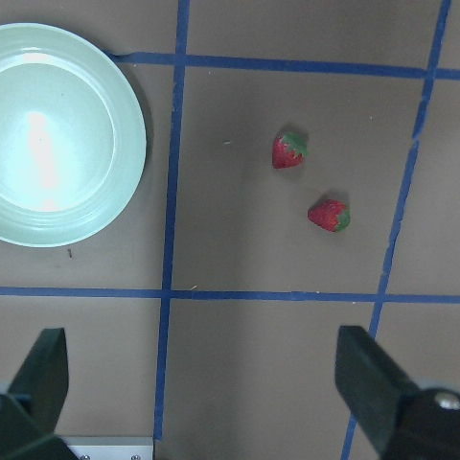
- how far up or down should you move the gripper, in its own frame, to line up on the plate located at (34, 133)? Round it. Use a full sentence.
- The gripper's vertical error to the plate located at (34, 133), expressed in its own frame, is 7 cm up.
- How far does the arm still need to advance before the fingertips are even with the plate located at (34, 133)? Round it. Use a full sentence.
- The fingertips would come level with the plate located at (34, 133) after a forward move of 27 cm.
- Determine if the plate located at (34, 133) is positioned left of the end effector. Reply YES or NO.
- YES.
